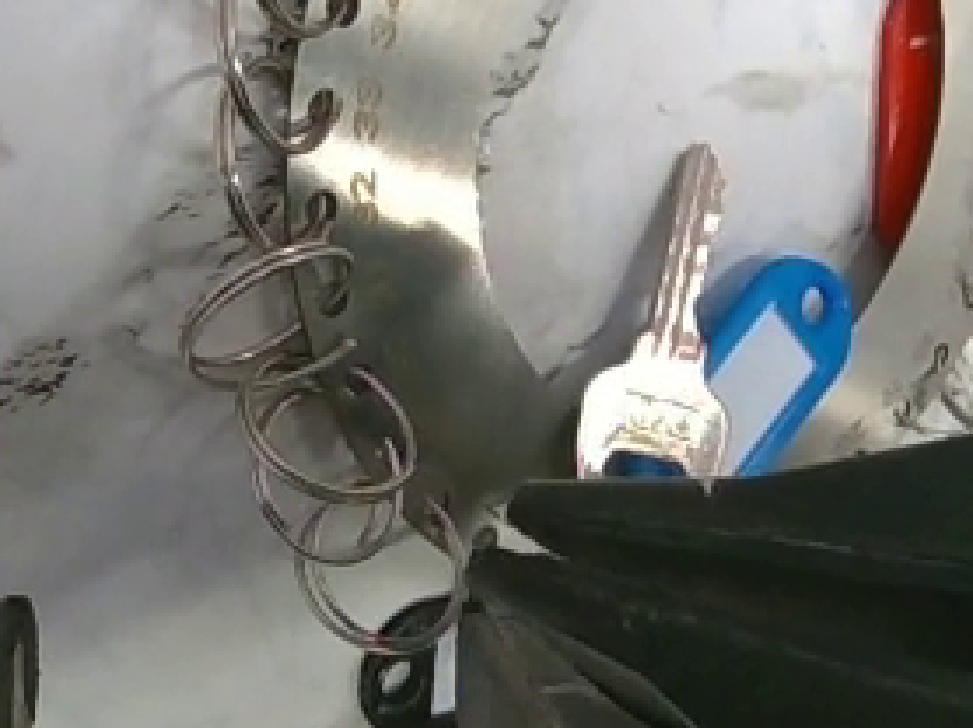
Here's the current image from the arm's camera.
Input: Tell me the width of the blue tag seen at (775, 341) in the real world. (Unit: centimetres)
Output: roughly 2.8cm
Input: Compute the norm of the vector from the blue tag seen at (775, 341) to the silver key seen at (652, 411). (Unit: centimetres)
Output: roughly 2.7cm
